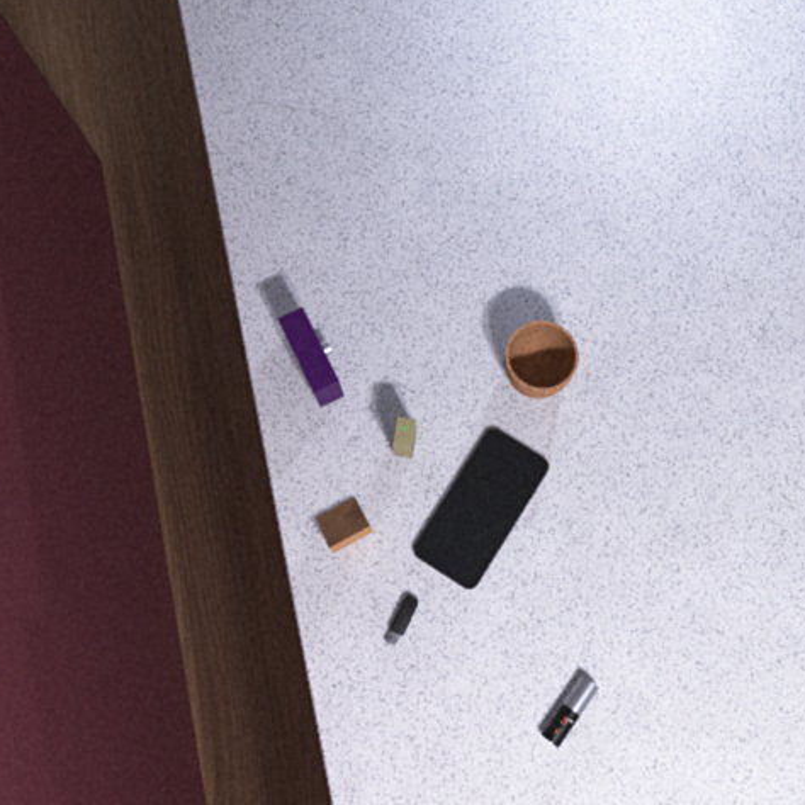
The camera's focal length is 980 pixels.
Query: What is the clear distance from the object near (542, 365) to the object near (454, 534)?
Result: Approximately 4.4 cm
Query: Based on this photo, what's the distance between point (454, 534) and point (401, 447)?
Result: Approximately 10.7 cm
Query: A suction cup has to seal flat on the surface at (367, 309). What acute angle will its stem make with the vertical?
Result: Approximately 0°
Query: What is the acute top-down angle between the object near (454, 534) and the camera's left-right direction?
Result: Approximately 57°
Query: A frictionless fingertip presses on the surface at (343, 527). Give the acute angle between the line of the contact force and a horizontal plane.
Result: Approximately 38°
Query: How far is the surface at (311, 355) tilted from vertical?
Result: Approximately 90°
